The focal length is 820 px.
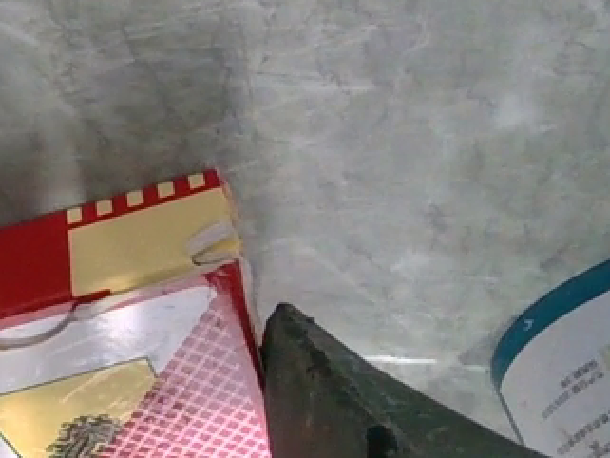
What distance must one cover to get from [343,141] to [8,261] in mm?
57

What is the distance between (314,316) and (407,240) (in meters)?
0.03

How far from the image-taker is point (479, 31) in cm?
12.8

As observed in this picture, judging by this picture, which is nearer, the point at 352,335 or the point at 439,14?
the point at 439,14

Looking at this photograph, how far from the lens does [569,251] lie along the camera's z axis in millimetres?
175

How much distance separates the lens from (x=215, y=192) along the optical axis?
0.13 metres

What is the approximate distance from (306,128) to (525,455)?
0.205ft

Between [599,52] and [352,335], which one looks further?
[352,335]

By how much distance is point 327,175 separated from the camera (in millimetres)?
142

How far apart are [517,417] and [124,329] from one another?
10.2 cm

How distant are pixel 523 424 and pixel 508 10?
9.7cm

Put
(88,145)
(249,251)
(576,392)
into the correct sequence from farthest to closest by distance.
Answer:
(576,392), (249,251), (88,145)

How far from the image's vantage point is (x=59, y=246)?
0.12 m

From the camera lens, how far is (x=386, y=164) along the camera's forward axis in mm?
144

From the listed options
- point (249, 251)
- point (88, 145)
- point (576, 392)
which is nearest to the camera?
point (88, 145)

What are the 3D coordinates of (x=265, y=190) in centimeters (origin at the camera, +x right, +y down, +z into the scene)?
(-0.7, -0.6, 14.1)

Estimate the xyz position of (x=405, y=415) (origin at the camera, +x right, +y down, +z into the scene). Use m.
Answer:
(0.010, 0.021, 0.097)

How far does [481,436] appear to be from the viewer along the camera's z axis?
9.3 centimetres

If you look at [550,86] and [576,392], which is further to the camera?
[576,392]

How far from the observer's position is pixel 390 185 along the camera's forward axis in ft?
0.48

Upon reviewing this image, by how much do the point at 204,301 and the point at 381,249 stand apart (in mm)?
49

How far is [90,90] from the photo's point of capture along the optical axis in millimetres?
116

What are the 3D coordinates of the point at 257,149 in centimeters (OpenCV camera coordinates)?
(-0.8, -1.3, 13.3)
